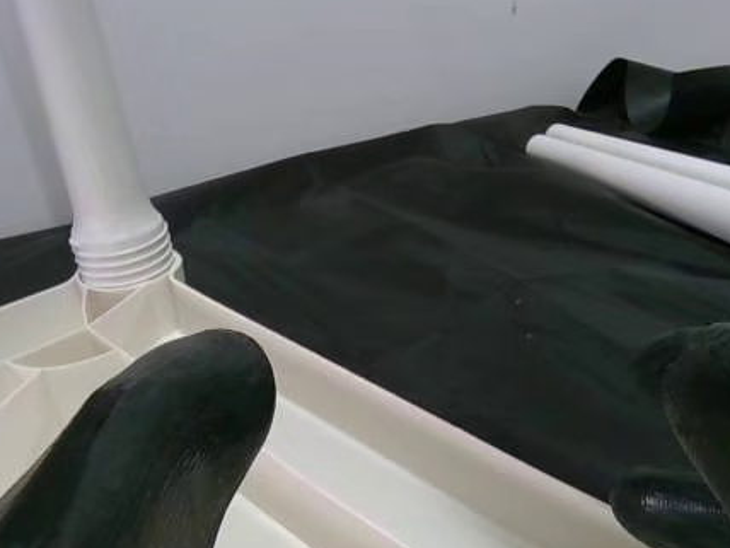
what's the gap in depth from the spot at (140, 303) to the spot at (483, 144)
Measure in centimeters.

32.2 centimetres

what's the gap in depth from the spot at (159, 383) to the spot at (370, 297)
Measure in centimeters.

37.5 centimetres

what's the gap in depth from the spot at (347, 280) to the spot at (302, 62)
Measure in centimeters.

15.5 centimetres

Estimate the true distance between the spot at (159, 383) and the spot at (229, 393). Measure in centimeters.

0.9 centimetres

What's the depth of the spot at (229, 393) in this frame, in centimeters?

8.6 centimetres

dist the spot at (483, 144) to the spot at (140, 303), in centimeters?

42.6 centimetres

